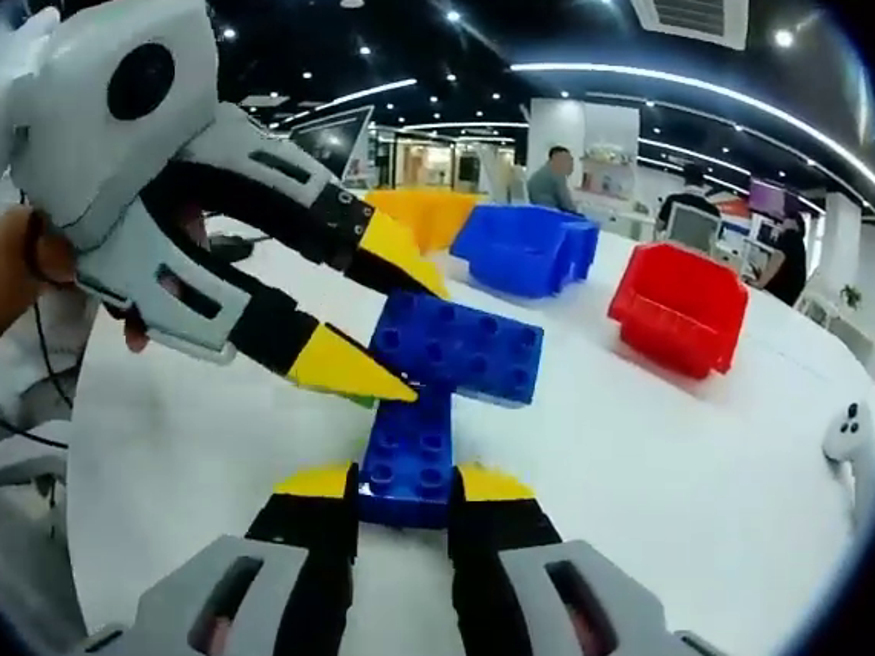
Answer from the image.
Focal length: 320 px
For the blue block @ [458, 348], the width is 3 cm.
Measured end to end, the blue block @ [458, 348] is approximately 6 cm.
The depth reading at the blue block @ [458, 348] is 11 cm.
